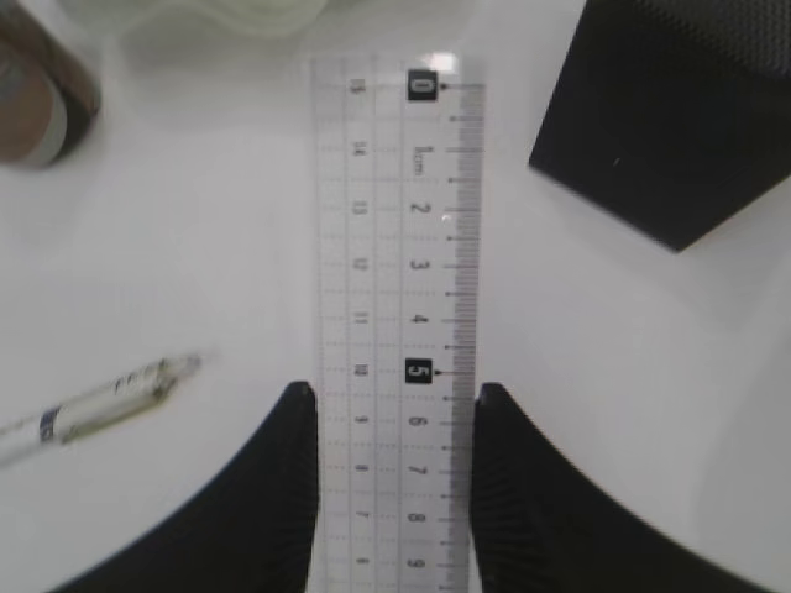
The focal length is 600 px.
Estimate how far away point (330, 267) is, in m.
0.104
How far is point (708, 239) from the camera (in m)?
0.246
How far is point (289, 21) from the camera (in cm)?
23.8
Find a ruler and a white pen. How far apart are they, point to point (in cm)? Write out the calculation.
Ruler: at (397, 122), depth ≈ 9.9 cm
White pen: at (80, 416), depth ≈ 24.3 cm
Gap across the image ≈ 15.0 cm
Depth gap = 24.3 − 9.9 = 14.4 cm
Distance = √(gap across the image² + depth gap²) = √(15.0² + 14.4²) = 20.8 cm
